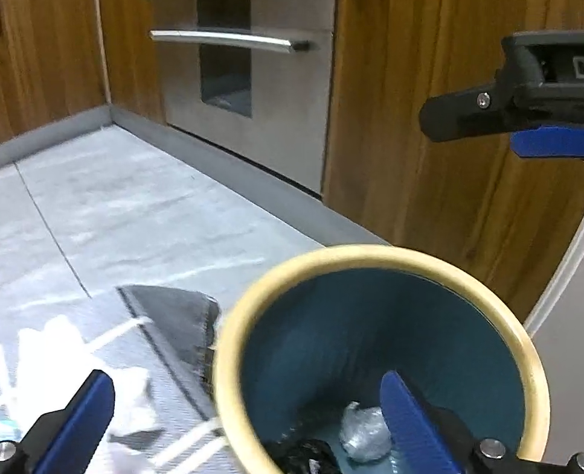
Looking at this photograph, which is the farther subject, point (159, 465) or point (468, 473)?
point (159, 465)

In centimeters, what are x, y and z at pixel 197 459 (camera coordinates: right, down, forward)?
(-5.7, 14.1, 20.0)

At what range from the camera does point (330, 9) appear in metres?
0.510

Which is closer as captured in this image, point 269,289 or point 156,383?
point 156,383

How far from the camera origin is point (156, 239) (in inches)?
29.86

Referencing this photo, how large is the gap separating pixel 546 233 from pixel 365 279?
0.952 feet

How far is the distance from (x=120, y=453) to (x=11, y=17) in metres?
1.386

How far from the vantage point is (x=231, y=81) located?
0.751 metres

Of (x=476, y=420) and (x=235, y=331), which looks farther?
(x=476, y=420)

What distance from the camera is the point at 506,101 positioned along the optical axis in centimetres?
9.3

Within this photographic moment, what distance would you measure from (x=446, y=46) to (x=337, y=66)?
190 mm

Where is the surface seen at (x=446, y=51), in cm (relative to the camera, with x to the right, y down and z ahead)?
(21.0, -24.9, 42.0)

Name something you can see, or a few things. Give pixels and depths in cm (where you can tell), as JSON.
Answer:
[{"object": "crumpled black bag", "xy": [313, 467], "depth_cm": 34.4}, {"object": "clear plastic wad", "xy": [364, 430]}, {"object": "oven", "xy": [249, 32]}]

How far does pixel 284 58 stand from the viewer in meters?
0.624

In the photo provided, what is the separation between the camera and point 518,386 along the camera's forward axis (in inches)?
9.59

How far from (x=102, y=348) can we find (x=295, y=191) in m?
0.558

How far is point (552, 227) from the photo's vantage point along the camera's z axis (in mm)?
405

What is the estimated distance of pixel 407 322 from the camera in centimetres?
35.9
